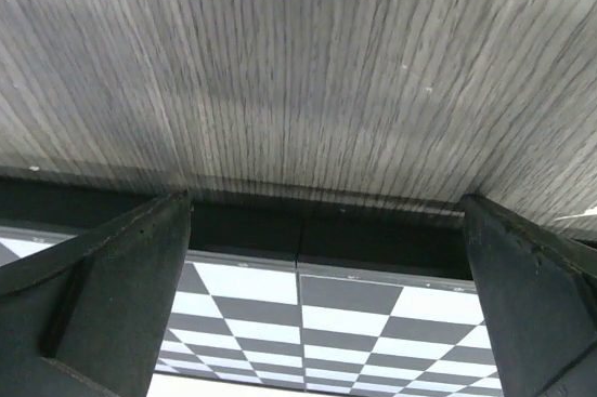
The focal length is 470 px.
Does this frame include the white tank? No
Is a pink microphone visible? No
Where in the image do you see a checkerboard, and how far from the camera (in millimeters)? <329, 313>, 192 mm
